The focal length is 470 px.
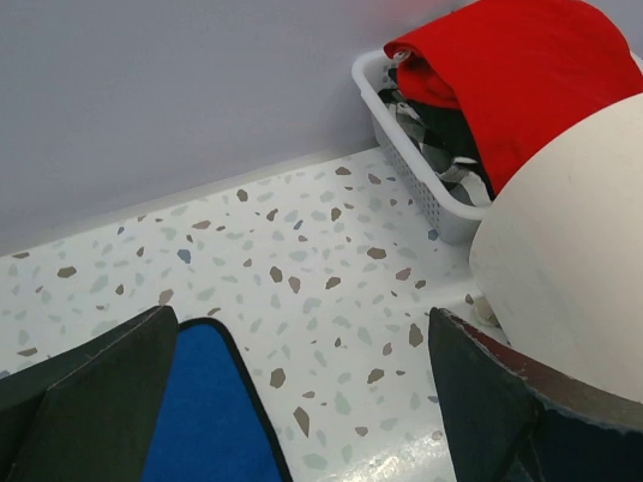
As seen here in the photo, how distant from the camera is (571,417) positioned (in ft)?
0.217

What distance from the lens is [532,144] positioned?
1.334ft

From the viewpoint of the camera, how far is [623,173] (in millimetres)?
283

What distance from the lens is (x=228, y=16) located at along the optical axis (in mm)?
446

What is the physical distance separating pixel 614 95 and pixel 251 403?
50.3 cm

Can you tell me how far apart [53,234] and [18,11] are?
23.8 centimetres

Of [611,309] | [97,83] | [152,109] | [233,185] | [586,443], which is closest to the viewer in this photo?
[586,443]

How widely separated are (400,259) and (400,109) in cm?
16.3

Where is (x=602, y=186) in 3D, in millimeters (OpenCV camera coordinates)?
(176, -34, 289)

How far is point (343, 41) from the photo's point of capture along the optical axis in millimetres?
521

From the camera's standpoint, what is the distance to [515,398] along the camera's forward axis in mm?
83

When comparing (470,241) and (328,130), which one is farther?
(328,130)

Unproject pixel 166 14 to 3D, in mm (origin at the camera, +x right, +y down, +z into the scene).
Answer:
(-141, -205, 422)

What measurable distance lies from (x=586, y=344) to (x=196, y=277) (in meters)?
0.362

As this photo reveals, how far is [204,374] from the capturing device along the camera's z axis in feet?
1.412

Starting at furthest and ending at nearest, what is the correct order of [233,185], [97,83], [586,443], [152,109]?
[233,185], [152,109], [97,83], [586,443]

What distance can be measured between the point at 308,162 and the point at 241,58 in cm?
15.9

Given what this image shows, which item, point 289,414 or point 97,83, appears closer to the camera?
point 289,414

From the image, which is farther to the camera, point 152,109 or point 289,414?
point 152,109

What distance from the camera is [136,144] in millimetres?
511

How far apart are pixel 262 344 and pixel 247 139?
0.834 feet

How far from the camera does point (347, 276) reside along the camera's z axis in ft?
1.640

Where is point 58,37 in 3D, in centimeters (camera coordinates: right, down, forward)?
(-22.6, -17.5, 40.0)
